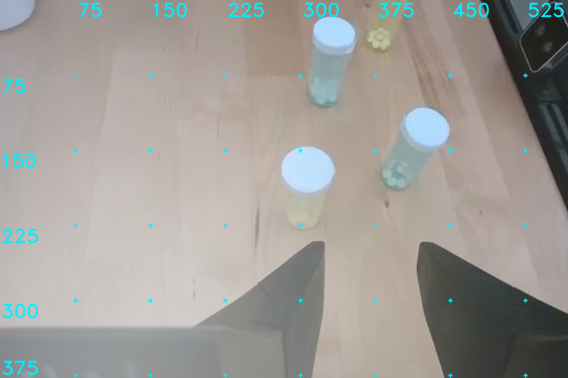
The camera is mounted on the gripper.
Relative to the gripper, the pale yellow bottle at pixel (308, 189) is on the left.
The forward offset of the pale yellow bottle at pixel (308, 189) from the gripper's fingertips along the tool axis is 3.0 inches.
